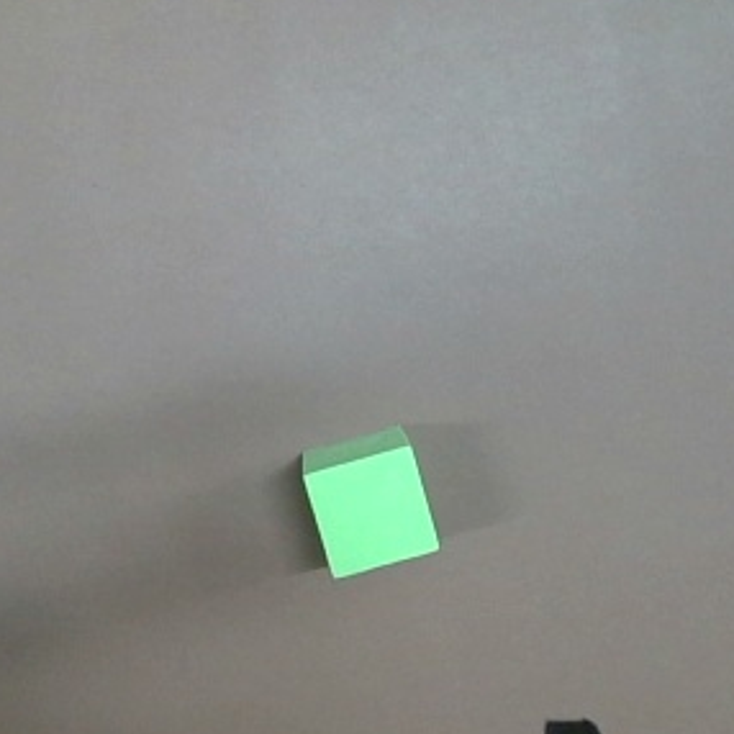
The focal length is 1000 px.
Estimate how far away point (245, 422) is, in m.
0.586
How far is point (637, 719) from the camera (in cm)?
61.2
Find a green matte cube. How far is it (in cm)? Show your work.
Pixel: (363, 486)
Endpoints: (352, 441), (386, 562)
Size in pixels = √((386 - 352)² + (562 - 441)²) = 126 px
Real size ≈ 6.9 cm
Depth = focal length × real size / size in pixels = 1000 × 6.9 / 126 = 54.8 cm
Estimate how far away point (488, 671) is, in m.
0.606
